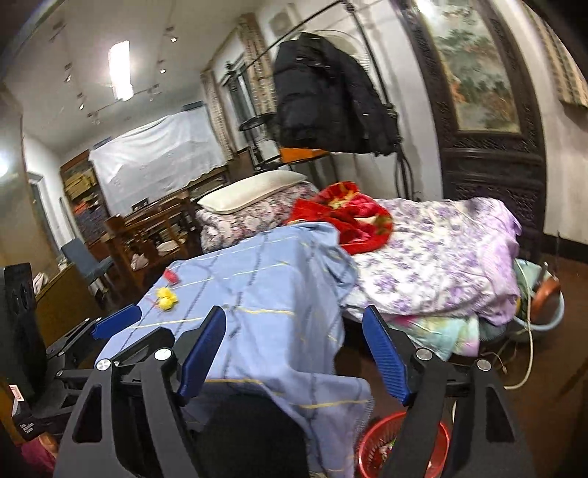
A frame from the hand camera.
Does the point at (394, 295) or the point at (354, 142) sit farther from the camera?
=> The point at (354, 142)
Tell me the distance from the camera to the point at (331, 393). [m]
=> Approx. 0.300m
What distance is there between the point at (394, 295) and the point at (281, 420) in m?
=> Approx. 0.407m
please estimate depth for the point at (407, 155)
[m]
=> Approx. 1.253m
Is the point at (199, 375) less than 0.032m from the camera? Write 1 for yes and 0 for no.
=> 0
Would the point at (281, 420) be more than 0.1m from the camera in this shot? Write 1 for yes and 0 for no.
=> 1
